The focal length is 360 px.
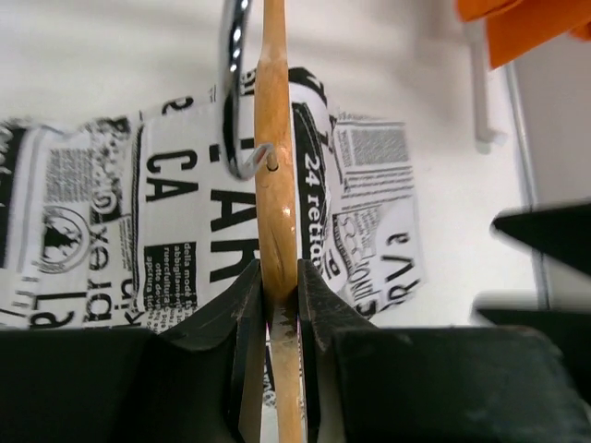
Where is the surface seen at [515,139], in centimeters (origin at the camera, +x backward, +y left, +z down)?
(-56.5, -34.4, -13.7)

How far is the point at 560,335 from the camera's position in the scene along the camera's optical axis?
0.158m

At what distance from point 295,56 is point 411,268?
0.914 feet

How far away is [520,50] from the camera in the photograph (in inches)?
15.13

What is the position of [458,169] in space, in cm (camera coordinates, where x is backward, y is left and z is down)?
(-48.8, -21.8, -7.8)

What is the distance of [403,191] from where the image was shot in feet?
1.452

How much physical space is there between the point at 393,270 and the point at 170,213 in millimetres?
259

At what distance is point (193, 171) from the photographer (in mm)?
296

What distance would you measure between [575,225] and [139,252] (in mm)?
300

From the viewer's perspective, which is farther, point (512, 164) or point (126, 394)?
point (512, 164)

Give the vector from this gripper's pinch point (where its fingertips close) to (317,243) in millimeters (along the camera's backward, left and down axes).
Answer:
(-107, -19, -5)

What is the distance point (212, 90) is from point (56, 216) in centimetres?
18.0

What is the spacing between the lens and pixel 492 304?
0.172 metres

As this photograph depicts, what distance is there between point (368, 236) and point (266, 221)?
0.307 m

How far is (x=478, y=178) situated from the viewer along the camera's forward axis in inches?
19.83

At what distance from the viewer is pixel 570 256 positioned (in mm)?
212

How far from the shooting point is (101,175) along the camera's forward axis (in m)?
0.301

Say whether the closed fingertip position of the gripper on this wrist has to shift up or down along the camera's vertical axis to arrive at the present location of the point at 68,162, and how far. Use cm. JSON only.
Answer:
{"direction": "up", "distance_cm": 6.9}

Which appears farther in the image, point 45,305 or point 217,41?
point 217,41

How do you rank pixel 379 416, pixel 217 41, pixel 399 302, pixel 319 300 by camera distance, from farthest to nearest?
pixel 399 302 → pixel 217 41 → pixel 319 300 → pixel 379 416

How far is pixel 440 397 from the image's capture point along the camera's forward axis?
0.030 meters

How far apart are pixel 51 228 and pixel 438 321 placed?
0.416m

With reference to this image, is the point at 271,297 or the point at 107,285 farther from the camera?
the point at 107,285

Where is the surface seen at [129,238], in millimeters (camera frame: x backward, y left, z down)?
(-293, 137, 10)

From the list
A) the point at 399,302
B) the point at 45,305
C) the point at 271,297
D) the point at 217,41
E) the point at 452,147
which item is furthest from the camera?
the point at 452,147

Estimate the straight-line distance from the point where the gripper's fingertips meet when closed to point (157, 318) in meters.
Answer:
0.190

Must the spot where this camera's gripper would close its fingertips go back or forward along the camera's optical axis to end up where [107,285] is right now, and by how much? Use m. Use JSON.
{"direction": "forward", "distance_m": 0.143}
